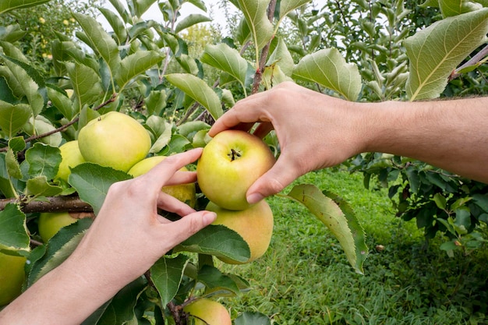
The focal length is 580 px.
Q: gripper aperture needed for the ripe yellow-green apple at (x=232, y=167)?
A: It's about 3.0 inches across.
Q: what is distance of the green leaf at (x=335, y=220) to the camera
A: Maybe 21.8 inches.
